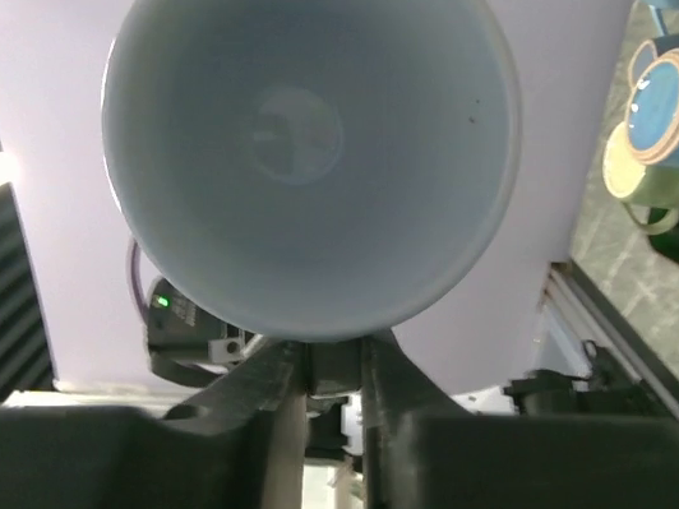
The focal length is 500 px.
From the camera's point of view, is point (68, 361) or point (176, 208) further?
point (68, 361)

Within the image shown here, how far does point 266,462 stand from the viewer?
7.8 centimetres

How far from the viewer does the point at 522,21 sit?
2.124ft

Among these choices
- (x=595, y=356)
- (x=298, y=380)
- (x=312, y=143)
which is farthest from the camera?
(x=595, y=356)

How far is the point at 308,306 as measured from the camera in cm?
11.4

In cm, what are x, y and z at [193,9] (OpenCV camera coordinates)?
(-3.2, -5.3, 10.9)

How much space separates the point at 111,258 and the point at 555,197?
71.3 cm

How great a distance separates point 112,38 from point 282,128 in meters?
0.668

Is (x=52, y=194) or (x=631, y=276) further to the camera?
(x=52, y=194)

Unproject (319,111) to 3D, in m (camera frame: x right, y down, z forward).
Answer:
(-0.005, -0.039, 0.136)

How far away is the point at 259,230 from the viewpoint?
0.126 m

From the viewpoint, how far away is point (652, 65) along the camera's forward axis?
371 mm

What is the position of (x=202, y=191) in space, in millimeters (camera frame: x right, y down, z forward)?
(-33, -15, 121)

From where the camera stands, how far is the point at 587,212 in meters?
0.703

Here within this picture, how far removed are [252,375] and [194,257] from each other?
3.5 centimetres

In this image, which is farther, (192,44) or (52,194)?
(52,194)

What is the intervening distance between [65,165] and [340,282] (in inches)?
30.67

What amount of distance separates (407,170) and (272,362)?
2.36 inches

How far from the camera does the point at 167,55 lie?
111 mm

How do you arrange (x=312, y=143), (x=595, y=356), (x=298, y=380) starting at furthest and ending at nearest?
1. (x=595, y=356)
2. (x=312, y=143)
3. (x=298, y=380)

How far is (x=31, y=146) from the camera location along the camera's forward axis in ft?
2.468

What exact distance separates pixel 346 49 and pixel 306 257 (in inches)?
2.09

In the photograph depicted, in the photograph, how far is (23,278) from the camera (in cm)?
264.3
